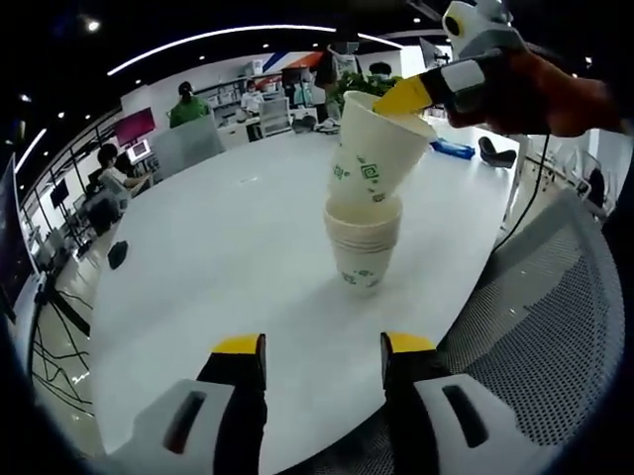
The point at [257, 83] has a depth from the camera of 375.5 cm.
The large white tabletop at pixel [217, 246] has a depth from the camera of 34.3 cm.
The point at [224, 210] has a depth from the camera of 44.4 cm.
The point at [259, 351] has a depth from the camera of 8.4 cm.
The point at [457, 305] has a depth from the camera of 20.5 cm.
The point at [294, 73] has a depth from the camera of 297.9 cm.
